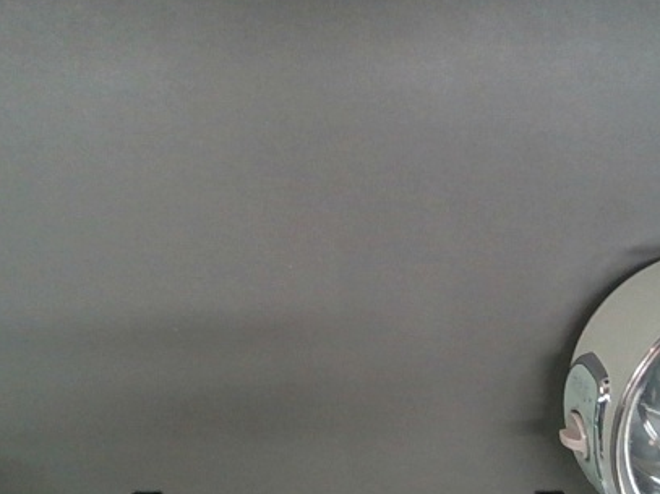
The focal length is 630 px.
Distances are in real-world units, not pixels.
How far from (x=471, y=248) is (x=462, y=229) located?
0.02m

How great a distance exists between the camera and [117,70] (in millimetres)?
560

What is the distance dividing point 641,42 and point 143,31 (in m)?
0.42

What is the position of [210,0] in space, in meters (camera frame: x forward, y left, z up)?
(0.544, 0.098, 0.204)

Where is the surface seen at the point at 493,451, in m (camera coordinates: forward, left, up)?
(0.586, -0.159, -0.198)

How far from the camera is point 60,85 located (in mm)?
566

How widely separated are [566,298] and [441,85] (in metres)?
0.22

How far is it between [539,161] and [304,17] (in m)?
0.23

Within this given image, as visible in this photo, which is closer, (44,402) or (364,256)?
(364,256)

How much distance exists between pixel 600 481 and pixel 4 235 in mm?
560

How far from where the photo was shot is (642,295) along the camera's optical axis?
49.0cm

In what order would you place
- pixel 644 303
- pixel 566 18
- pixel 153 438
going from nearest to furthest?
pixel 644 303
pixel 566 18
pixel 153 438

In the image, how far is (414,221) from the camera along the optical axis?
21.96 inches

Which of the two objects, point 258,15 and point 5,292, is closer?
point 258,15

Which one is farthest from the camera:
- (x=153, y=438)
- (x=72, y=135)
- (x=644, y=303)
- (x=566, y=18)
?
(x=153, y=438)

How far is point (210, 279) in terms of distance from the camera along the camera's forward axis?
583mm

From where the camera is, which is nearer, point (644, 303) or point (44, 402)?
point (644, 303)

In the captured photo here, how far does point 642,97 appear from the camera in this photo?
20.60 inches

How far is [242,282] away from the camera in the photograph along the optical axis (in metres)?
0.58

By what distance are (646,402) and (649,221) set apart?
0.17 meters

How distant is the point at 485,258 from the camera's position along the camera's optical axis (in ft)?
1.83

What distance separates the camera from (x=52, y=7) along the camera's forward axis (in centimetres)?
55.7

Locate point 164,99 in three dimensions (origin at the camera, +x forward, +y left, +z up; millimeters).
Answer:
(561, 141, 126)
